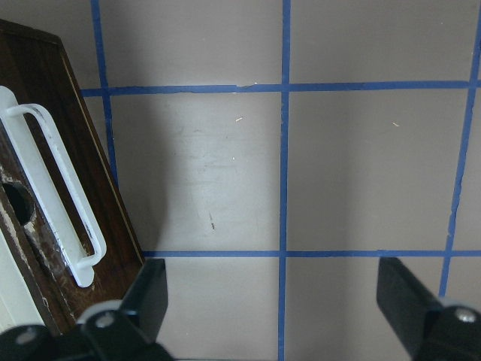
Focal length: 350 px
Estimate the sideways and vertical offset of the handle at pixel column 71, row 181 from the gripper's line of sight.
Left: 177 millimeters / up: 2 millimeters.
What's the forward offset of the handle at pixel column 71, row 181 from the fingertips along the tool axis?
166 millimeters.
